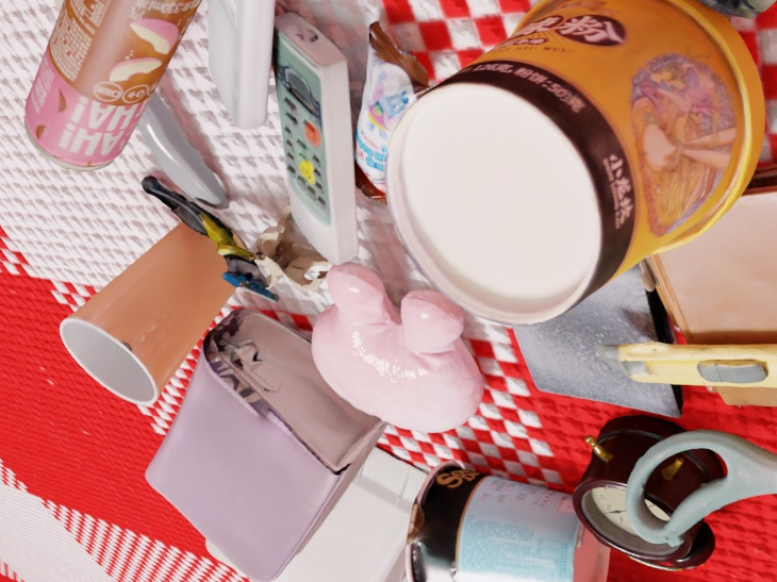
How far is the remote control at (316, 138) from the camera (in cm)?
52.7
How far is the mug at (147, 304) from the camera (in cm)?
66.6
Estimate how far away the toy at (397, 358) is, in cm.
62.2
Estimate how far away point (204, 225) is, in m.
0.627
